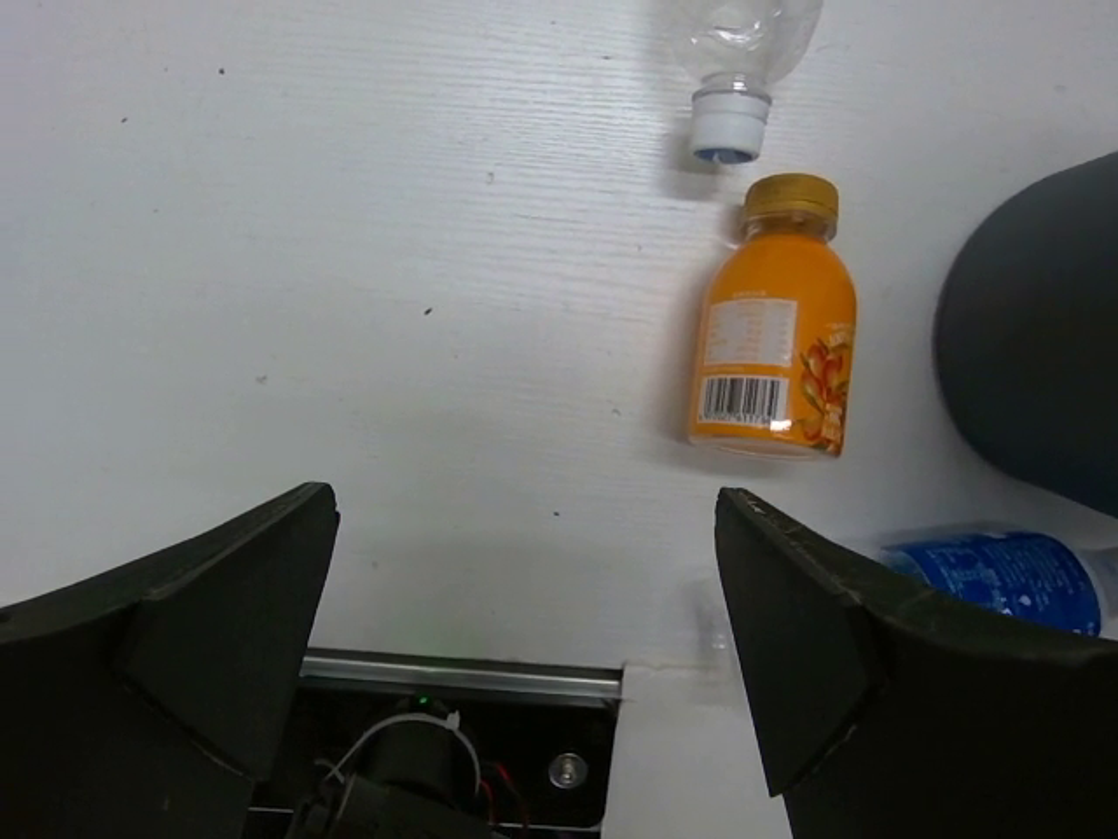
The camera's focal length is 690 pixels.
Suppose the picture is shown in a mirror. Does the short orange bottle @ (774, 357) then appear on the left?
yes
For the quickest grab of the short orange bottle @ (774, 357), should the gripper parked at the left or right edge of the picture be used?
right
